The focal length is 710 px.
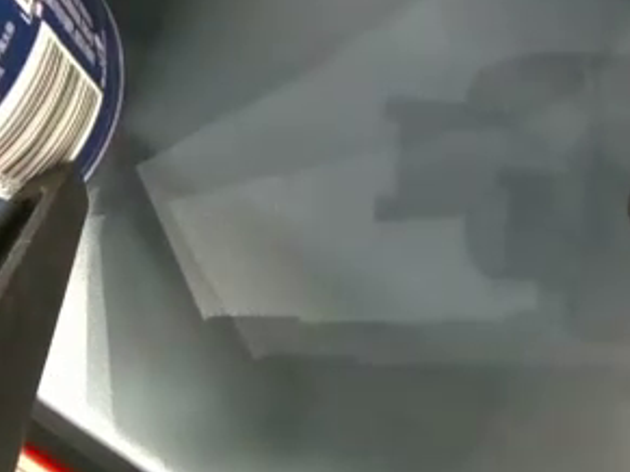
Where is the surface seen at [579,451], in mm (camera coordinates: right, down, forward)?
(52, 42, 140)

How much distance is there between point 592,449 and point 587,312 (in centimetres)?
2.6

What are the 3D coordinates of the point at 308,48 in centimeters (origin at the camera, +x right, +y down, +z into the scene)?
(-0.1, -3.9, 14.8)

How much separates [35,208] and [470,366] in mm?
86

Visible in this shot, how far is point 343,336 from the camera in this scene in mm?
140

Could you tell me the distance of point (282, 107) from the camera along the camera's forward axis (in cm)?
14.6

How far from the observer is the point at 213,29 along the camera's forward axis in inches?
5.81

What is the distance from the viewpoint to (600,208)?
0.482 feet

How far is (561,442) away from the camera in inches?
5.53

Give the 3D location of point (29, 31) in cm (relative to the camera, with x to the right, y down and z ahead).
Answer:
(-4.2, -3.0, 10.3)

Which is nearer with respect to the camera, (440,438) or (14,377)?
(14,377)

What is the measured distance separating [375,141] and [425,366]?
0.046 metres

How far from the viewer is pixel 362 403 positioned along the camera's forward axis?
139mm

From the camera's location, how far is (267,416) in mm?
138

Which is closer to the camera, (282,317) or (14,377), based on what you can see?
(14,377)

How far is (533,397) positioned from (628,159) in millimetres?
53

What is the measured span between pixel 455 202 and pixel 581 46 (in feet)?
0.144

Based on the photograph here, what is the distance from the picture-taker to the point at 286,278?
141 mm

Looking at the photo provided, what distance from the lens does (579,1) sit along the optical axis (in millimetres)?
151

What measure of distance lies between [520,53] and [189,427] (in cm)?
10.2
